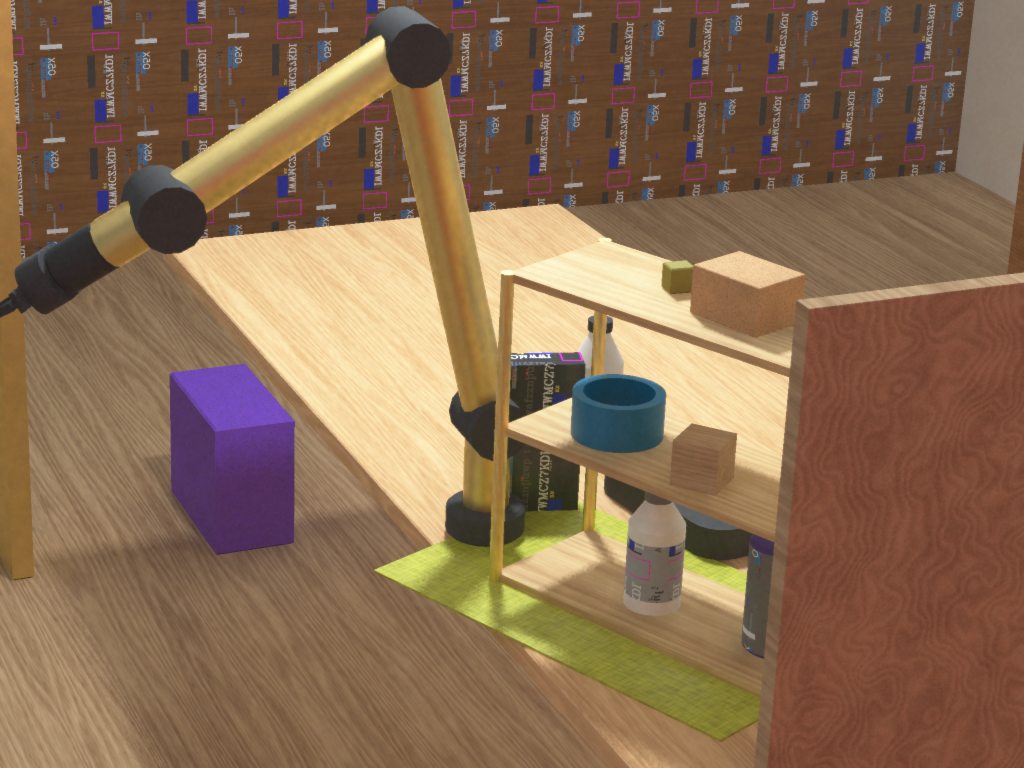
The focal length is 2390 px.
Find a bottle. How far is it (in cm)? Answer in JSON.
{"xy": [654, 558], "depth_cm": 246.7}
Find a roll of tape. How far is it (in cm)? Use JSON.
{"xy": [618, 413], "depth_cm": 243.7}
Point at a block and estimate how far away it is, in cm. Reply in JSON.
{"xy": [677, 277], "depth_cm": 239.5}
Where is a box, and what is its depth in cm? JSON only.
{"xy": [746, 293], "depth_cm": 229.2}
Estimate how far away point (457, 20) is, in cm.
565.1
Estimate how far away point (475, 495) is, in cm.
264.3
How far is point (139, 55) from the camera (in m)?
5.383
